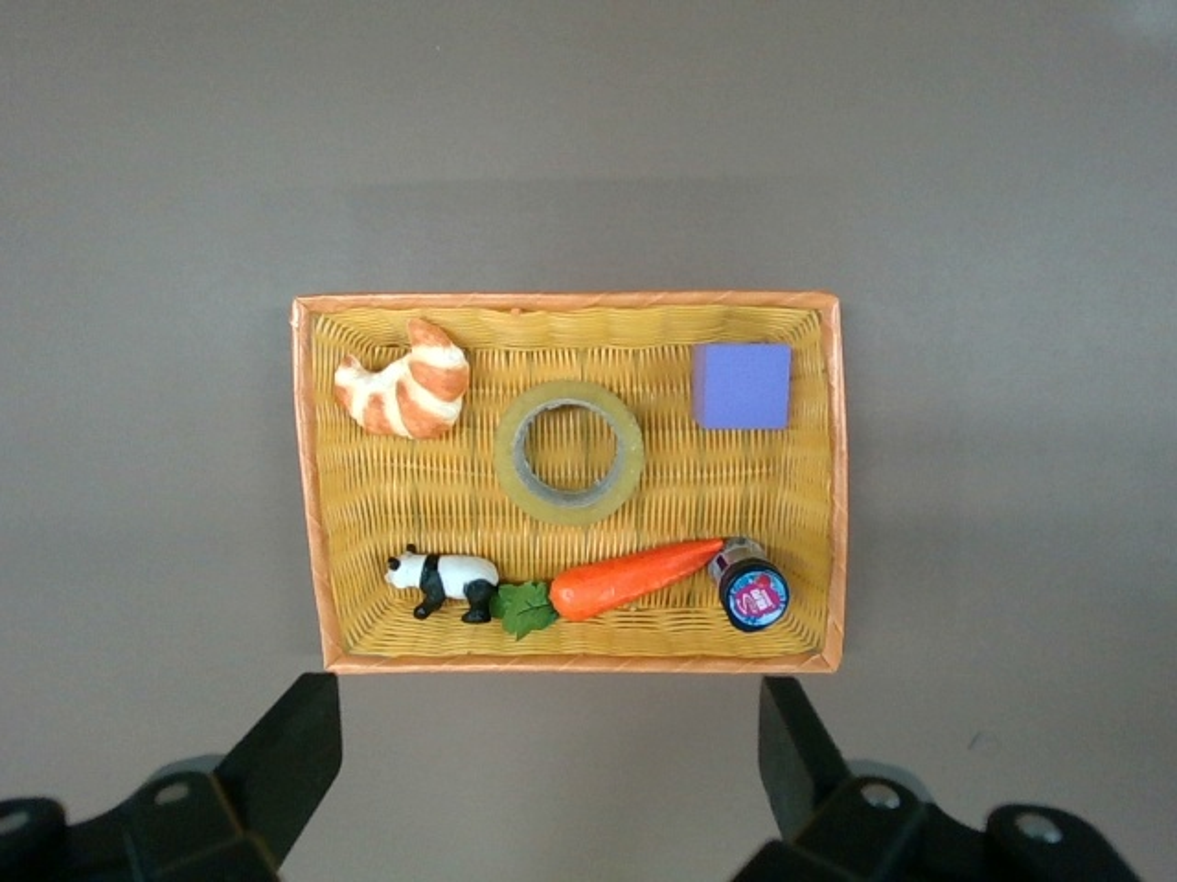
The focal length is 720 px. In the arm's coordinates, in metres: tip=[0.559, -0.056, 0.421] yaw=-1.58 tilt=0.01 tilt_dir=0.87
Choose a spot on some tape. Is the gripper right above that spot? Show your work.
Tape: at (558, 506)
Where the gripper would land: (586, 482)
Error right in the picture ≈ -0.021 m
Error up in the picture ≈ -0.011 m
Picture right, in the arm's axes = (cos(yaw), sin(yaw)) = (cos(-1.58), sin(-1.58)) = (-0.009, -1.000)
Picture up, in the arm's axes = (-sin(yaw), cos(yaw)) = (1.000, -0.009)
Move = error right · picture right + error up · picture up = -0.021 · (-0.009, -1.000) + (-0.011) · (1.000, -0.009) = (-0.011, 0.021) m
Goal = tip + move = (0.559, -0.056) + (-0.011, 0.021) = (0.548, -0.035) m
Distance to move = √((-0.011)² + 0.021²) = 0.024 m
Lined up (within 0.02 m)? 0.024 ≥ 0.02, so no
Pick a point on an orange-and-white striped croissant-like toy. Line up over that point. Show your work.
Orange-and-white striped croissant-like toy: at (411, 399)
Where the gripper would land: (586, 482)
Error right in the picture ≈ -0.127 m
Error up in the picture ≈ 0.071 m
Picture right, in the arm's axes = (cos(yaw), sin(yaw)) = (cos(-1.58), sin(-1.58)) = (-0.009, -1.000)
Picture up, in the arm's axes = (-sin(yaw), cos(yaw)) = (1.000, -0.009)
Move = error right · picture right + error up · picture up = -0.127 · (-0.009, -1.000) + 0.071 · (1.000, -0.009) = (0.072, 0.126) m
Goal = tip + move = (0.559, -0.056) + (0.072, 0.126) = (0.631, 0.070) m
Distance to move = √(0.072² + 0.126²) = 0.145 m
Lined up before the move (within 0.02 m)? 0.145 ≥ 0.02, so no
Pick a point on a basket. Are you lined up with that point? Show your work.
Basket: at (381, 495)
Where the gripper would land: (586, 482)
Error right in the picture ≈ -0.168 m
Error up in the picture ≈ -0.008 m
Picture right, in the arm's axes = (cos(yaw), sin(yaw)) = (cos(-1.58), sin(-1.58)) = (-0.009, -1.000)
Picture up, in the arm's axes = (-sin(yaw), cos(yaw)) = (1.000, -0.009)
Move = error right · picture right + error up · picture up = -0.168 · (-0.009, -1.000) + (-0.008) · (1.000, -0.009) = (-0.006, 0.168) m
Goal = tip + move = (0.559, -0.056) + (-0.006, 0.168) = (0.553, 0.112) m
Distance to move = √((-0.006)² + 0.168²) = 0.168 m
Lined up (within 0.02 m)? 0.168 ≥ 0.02, so no
